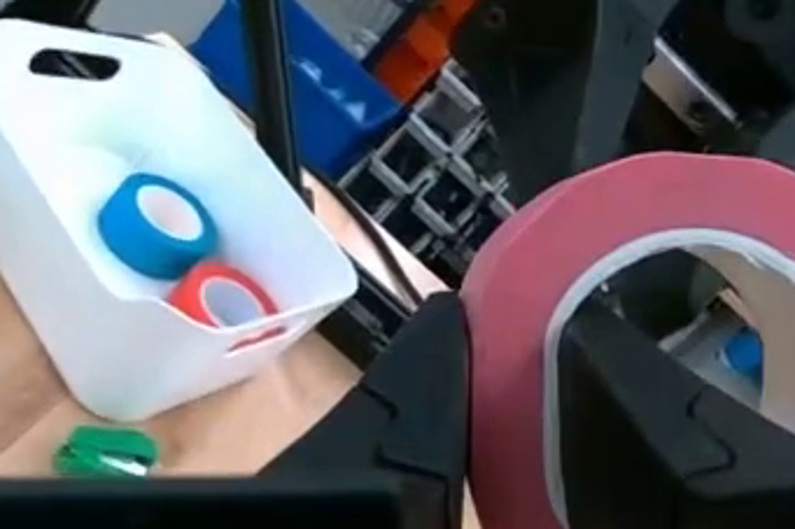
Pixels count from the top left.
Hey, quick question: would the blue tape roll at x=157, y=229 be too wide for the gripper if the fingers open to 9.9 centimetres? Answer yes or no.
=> No
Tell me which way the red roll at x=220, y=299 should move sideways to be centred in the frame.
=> Right
